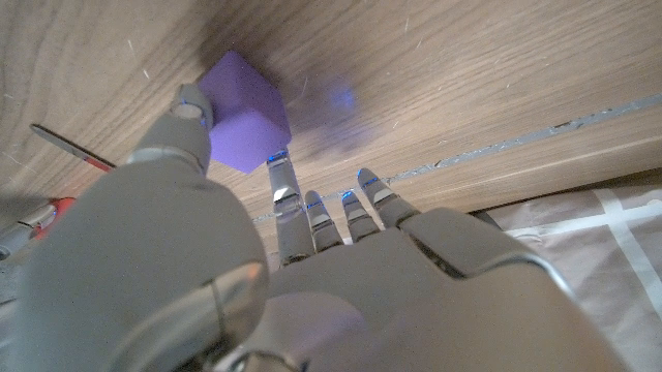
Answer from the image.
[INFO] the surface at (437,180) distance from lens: 31.0 cm
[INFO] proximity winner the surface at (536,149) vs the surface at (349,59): the surface at (349,59)
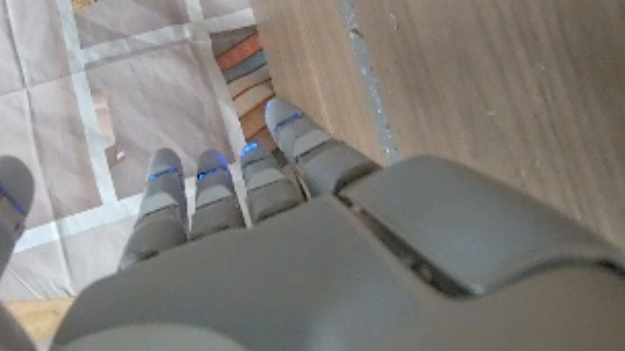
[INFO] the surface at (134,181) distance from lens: 46.6 cm
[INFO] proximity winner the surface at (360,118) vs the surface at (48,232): the surface at (360,118)
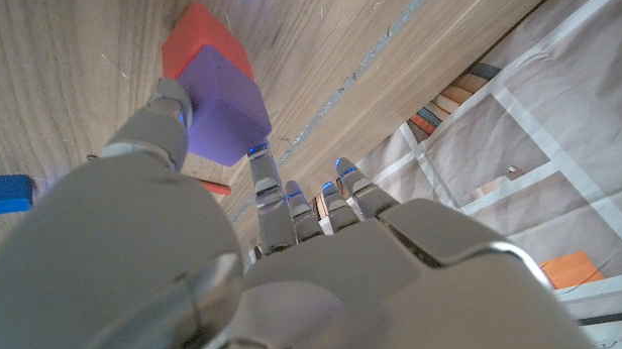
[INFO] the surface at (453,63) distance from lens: 39.9 cm
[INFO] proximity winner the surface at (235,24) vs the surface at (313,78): the surface at (235,24)
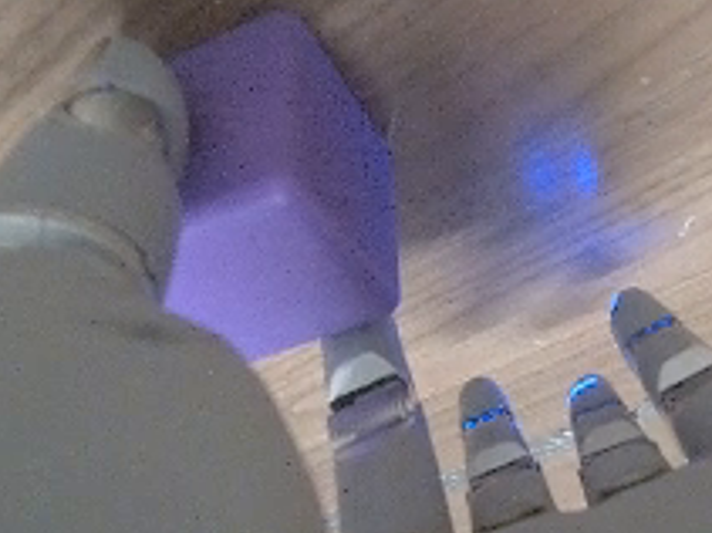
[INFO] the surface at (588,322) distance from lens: 23.3 cm
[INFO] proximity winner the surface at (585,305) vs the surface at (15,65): the surface at (15,65)
